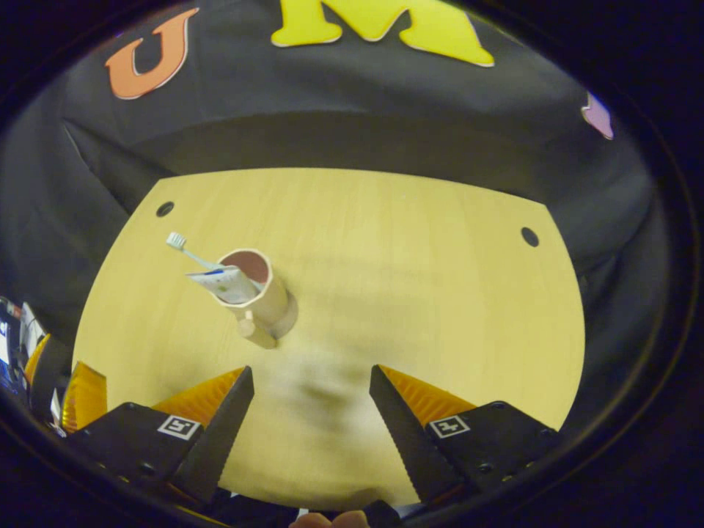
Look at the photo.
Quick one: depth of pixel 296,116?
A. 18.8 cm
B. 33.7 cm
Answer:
B
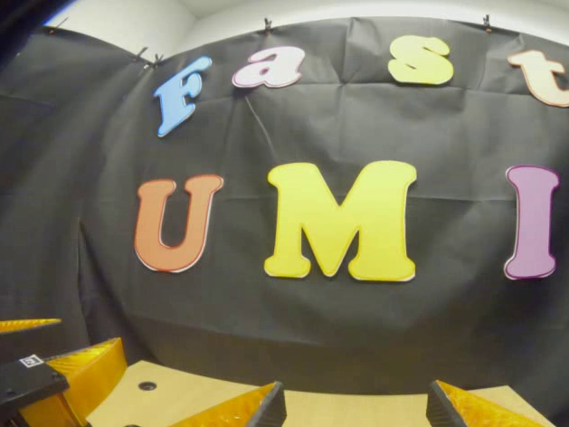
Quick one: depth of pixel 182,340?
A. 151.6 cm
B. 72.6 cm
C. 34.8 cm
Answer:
B
